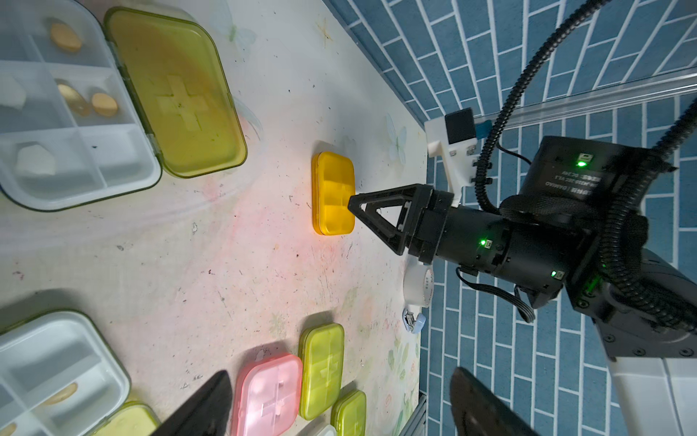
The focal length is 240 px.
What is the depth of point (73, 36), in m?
0.140
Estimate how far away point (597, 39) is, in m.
0.397
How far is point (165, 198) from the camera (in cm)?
18.0
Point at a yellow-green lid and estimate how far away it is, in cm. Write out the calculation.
Pixel: (177, 94)
Opposite edges: (138, 102), (222, 67)
Size in pixels = sqrt((222 - 138)**2 + (102 - 67)**2) = 91 px
Physical size ~ 7.1 cm
Distance from the camera = focal length * physical size / size in pixels = 240 * 7.1 / 91 = 18.7 cm
